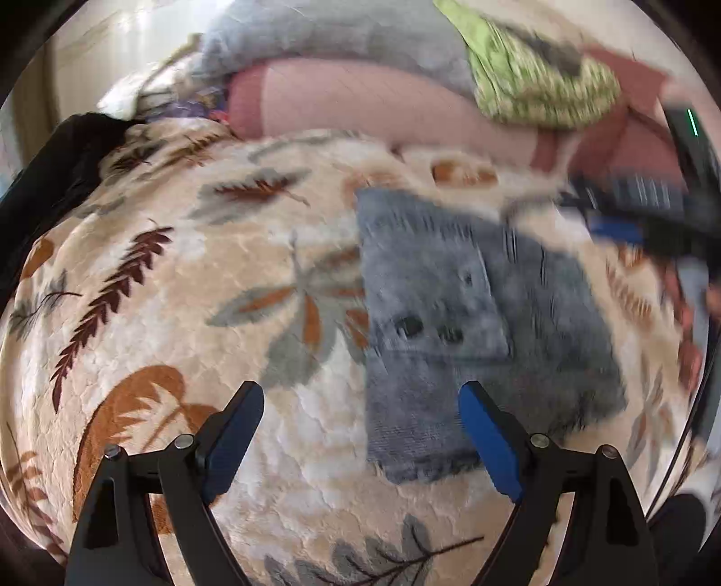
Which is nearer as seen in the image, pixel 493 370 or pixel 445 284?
pixel 493 370

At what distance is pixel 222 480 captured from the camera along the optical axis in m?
0.063

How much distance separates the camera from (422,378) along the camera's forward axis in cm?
12.6

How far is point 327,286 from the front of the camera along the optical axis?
0.218 m

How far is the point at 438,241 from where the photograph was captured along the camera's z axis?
0.193m

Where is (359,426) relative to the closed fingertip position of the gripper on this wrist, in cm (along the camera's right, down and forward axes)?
(0.0, 3.4, 2.3)

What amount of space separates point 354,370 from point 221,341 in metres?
0.096

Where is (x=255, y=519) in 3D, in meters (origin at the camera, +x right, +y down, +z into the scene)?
(-0.056, 0.113, 0.110)

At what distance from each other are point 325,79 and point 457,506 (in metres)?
0.648

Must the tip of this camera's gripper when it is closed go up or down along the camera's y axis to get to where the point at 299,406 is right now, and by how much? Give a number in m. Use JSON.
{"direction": "down", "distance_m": 0.024}

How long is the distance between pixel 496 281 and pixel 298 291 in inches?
5.81

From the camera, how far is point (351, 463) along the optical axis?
5.46 inches

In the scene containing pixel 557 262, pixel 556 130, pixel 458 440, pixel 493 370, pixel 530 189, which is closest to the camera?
pixel 458 440

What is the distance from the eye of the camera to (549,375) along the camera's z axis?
0.138 m

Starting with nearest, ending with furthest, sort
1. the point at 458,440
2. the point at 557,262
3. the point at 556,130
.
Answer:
1. the point at 458,440
2. the point at 557,262
3. the point at 556,130

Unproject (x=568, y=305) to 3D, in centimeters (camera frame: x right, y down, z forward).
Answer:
(17.4, -0.3, 18.2)

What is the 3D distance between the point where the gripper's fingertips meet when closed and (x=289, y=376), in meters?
0.059

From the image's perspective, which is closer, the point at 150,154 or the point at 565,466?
the point at 565,466

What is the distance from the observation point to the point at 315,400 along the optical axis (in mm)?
161

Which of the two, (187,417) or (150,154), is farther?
(150,154)

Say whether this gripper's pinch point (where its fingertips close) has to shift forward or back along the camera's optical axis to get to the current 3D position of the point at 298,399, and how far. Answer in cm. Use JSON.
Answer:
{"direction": "forward", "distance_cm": 3.0}

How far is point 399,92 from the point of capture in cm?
42.5

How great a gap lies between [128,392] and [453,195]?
0.414 m

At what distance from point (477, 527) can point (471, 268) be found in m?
0.169

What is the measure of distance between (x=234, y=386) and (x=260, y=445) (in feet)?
0.140

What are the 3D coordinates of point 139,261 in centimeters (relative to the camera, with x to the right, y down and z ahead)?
(-22.4, -5.0, 21.3)

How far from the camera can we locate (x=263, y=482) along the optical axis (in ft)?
0.408
